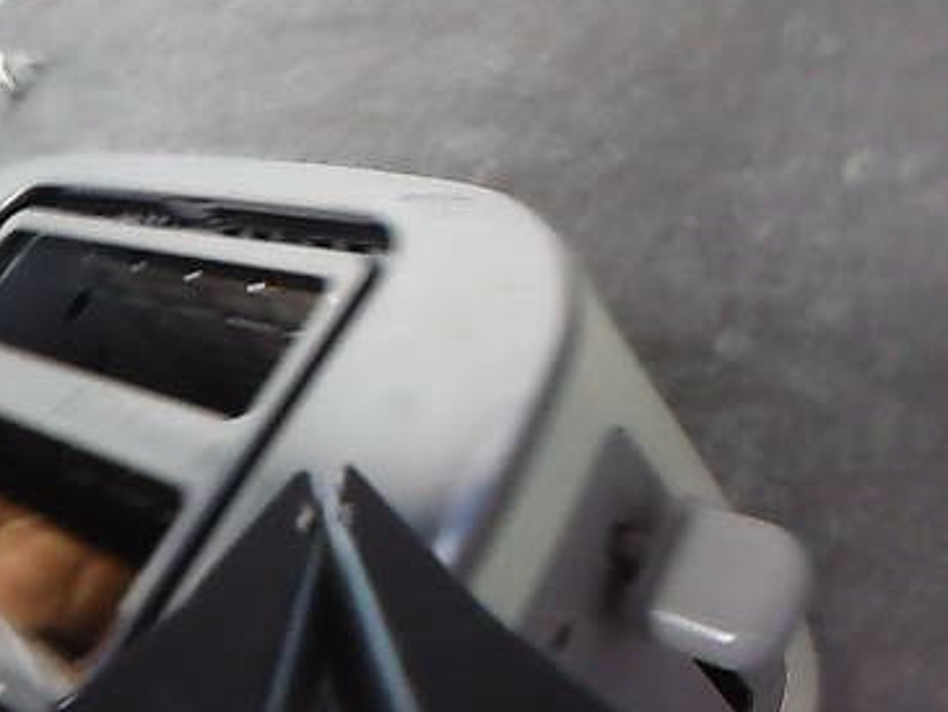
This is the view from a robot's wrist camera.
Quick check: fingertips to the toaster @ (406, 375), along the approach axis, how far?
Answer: 9.1cm.
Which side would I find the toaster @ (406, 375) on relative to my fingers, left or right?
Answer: Right.
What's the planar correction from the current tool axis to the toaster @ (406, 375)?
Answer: Right: 1.4cm, down: 2.4cm.
